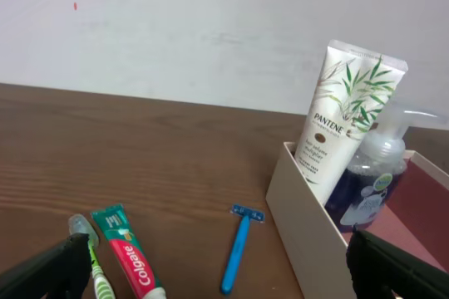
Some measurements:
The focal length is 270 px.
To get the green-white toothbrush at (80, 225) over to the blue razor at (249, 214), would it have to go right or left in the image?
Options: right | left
right
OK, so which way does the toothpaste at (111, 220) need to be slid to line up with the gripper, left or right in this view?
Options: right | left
right
